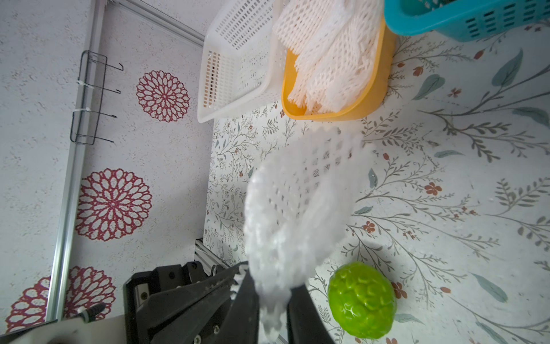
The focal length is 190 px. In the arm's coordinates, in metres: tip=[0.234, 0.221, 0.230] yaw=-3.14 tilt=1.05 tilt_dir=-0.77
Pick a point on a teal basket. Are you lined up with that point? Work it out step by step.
Teal basket: at (457, 20)
Going straight down, the gripper lands at: (418, 238)
Gap right in the image: about 0.070 m
Gap up in the image: about 0.162 m
Image right, in the arm's axes = (cos(yaw), sin(yaw)) = (cos(-3.14), sin(-3.14)) = (-1.000, -0.002)
Image up, in the arm's axes = (-sin(yaw), cos(yaw)) = (0.002, -1.000)
Move = gap right * image right + gap up * image up = 0.070 * (-1.000, -0.002) + 0.162 * (0.002, -1.000) = (-0.070, -0.162) m
Goal = tip + move = (0.234, 0.221) + (-0.070, -0.162) = (0.164, 0.059) m
Distance to move = sqrt((-0.070)^2 + (-0.162)^2) = 0.176 m
Lined up (within 0.02 m)? 0.176 >= 0.02, so no
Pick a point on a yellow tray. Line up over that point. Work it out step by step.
Yellow tray: at (367, 103)
Going straight down, the gripper lands at: (418, 238)
Gap right in the image: about -0.023 m
Gap up in the image: about 0.157 m
Image right, in the arm's axes = (cos(yaw), sin(yaw)) = (cos(-3.14), sin(-3.14)) = (-1.000, -0.002)
Image up, in the arm's axes = (-sin(yaw), cos(yaw)) = (0.002, -1.000)
Move = gap right * image right + gap up * image up = -0.023 * (-1.000, -0.002) + 0.157 * (0.002, -1.000) = (0.023, -0.157) m
Goal = tip + move = (0.234, 0.221) + (0.023, -0.157) = (0.257, 0.064) m
Distance to move = sqrt(0.023^2 + (-0.157)^2) = 0.159 m
Lined up before moving (within 0.02 m)? 0.159 >= 0.02, so no
